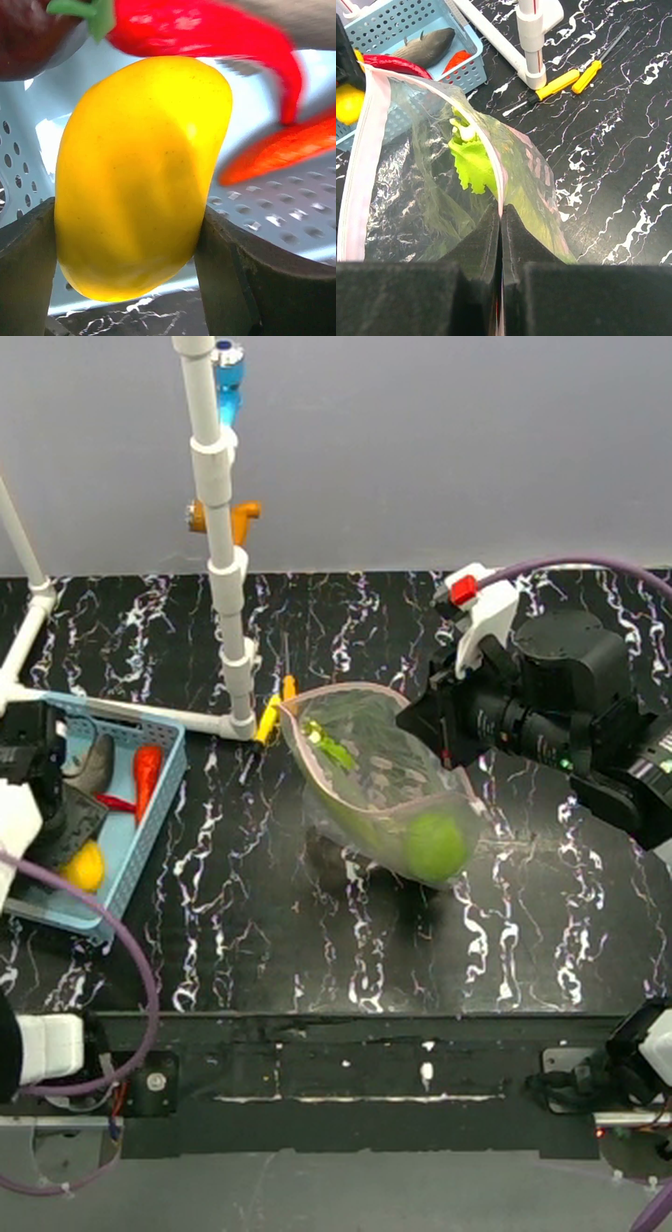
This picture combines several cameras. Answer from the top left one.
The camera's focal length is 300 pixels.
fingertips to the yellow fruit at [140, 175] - 4.8 cm
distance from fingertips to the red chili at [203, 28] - 8.9 cm
